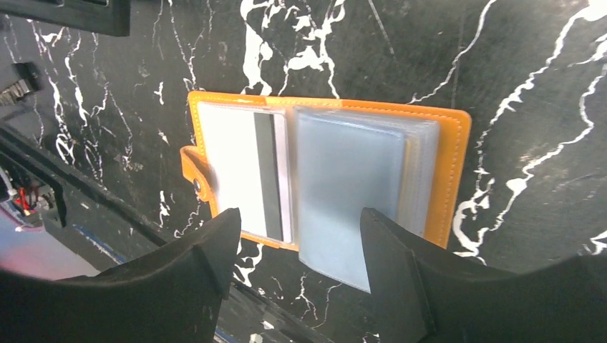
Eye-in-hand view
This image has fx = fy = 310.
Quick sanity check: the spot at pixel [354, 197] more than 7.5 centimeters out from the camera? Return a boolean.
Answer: True
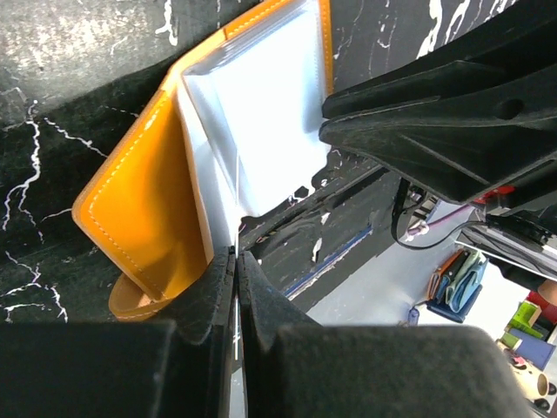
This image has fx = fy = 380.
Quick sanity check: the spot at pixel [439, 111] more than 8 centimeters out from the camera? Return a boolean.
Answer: True
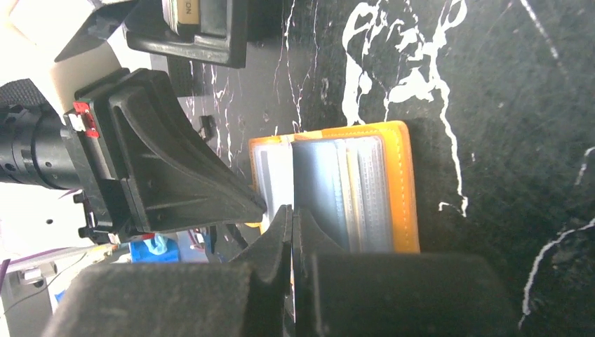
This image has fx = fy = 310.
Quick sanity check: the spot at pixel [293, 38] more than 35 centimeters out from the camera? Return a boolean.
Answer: False
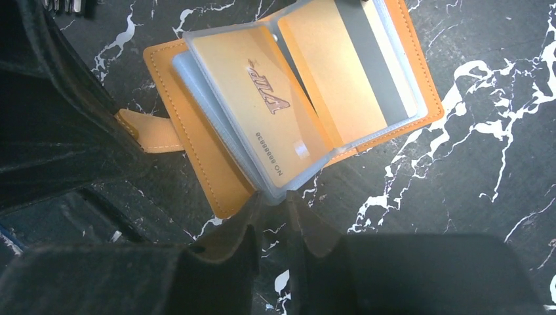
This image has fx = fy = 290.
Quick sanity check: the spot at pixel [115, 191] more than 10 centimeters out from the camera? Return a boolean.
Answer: True
